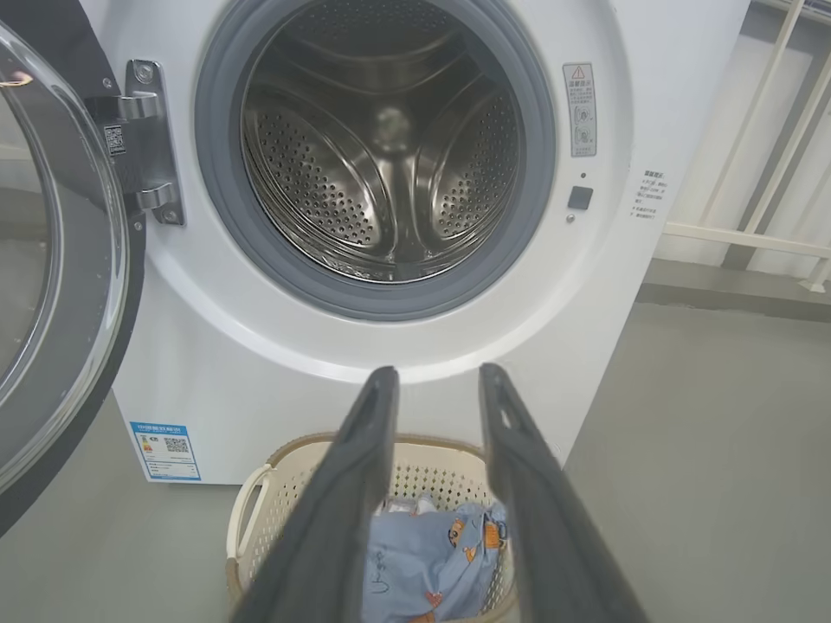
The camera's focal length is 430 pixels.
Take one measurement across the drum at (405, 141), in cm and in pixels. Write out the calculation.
Physical span ≈ 25.1 cm
Opposite edges: (242, 141), (519, 141)
Apparent span = 519 − 242 = 277 px
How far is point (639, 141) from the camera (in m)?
0.387
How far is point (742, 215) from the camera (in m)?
1.352
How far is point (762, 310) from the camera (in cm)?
134.4
